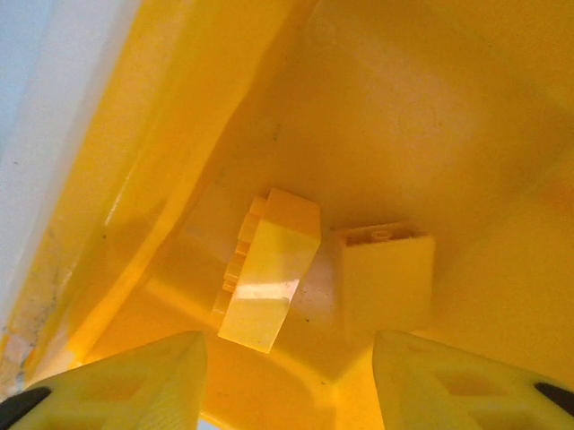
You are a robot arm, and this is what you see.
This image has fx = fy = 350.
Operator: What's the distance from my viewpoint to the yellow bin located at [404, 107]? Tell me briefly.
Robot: The camera sees the yellow bin located at [404, 107] at a depth of 11.9 centimeters.
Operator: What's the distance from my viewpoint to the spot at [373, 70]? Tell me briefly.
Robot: The camera sees the spot at [373, 70] at a depth of 11.5 centimeters.
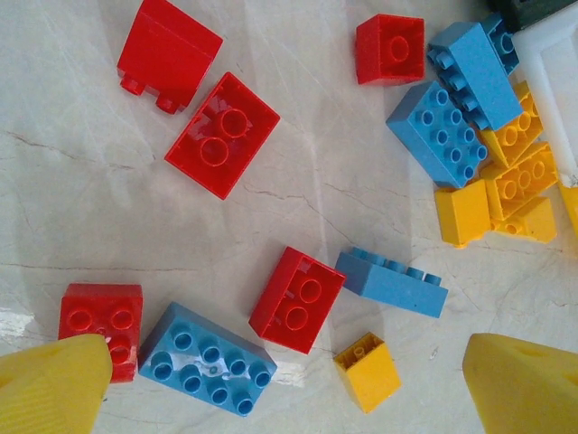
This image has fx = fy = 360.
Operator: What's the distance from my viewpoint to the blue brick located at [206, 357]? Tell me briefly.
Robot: The camera sees the blue brick located at [206, 357] at a depth of 17.0 centimeters.
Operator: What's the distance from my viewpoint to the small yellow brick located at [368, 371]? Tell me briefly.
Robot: The camera sees the small yellow brick located at [368, 371] at a depth of 22.0 centimeters.
